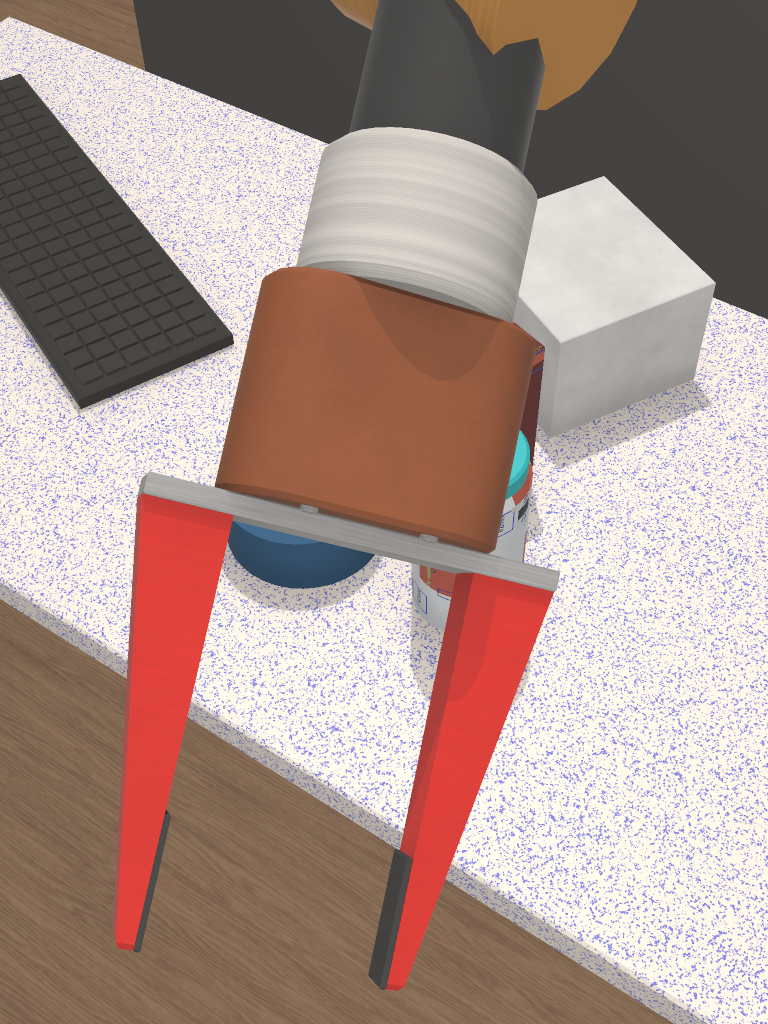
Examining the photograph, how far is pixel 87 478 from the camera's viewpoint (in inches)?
37.14

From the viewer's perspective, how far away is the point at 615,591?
0.872m

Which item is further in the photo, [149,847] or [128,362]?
[128,362]

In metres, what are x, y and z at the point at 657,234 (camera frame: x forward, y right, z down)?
(0.956, 0.199, -0.202)

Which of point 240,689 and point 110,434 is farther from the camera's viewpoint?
point 110,434

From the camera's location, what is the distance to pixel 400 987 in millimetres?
359

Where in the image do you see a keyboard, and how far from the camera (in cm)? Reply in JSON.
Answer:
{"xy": [88, 263], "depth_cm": 106.9}

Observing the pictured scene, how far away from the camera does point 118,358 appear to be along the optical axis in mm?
997

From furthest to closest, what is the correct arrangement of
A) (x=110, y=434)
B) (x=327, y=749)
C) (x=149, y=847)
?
1. (x=110, y=434)
2. (x=327, y=749)
3. (x=149, y=847)

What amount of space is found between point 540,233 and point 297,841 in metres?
0.747

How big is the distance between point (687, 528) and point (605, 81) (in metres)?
0.505

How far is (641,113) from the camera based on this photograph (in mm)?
1205

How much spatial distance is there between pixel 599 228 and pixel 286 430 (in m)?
0.670

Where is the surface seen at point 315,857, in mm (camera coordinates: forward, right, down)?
(1399, -73, 368)

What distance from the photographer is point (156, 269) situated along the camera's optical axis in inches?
41.83

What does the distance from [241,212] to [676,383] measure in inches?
16.03

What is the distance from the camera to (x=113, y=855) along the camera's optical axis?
4.608 feet

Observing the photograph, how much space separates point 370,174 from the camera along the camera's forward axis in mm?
352
